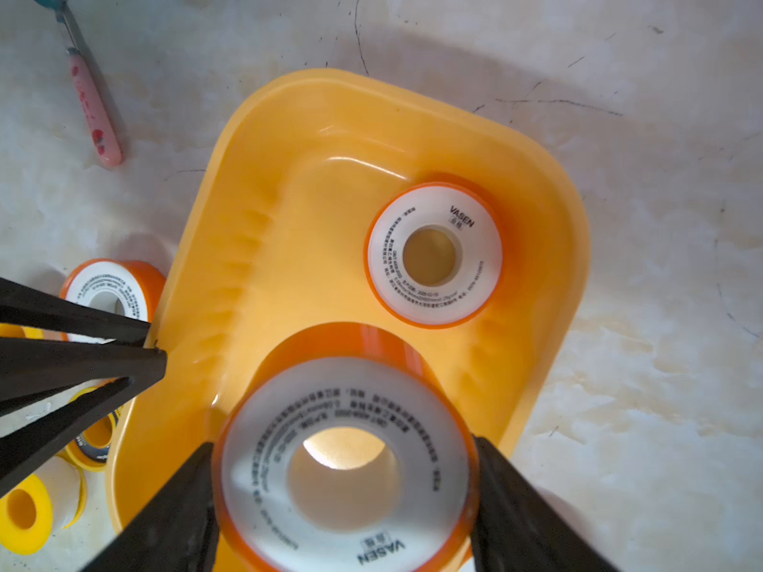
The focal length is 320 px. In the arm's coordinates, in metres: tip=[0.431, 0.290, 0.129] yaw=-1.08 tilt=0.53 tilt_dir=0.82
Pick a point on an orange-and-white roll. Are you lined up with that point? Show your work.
Orange-and-white roll: pixel (287, 439)
Spot straight below the gripper: (344, 459)
Error right in the picture: about -0.008 m
Error up in the picture: about 0.015 m
Picture right, in the arm's axes = (cos(yaw), sin(yaw)) = (cos(-1.08), sin(-1.08)) = (0.471, -0.882)
Picture up, in the arm's axes = (-sin(yaw), cos(yaw)) = (0.882, 0.471)
Move = error right * picture right + error up * picture up = -0.008 * (0.471, -0.882) + 0.015 * (0.882, 0.471) = (0.009, 0.014) m
New position = tip + move = (0.431, 0.290) + (0.009, 0.014) = (0.440, 0.304) m
Distance to move = sqrt(0.009^2 + 0.014^2) = 0.017 m
Lined up (within 0.02 m)? 0.017 < 0.02, so yes
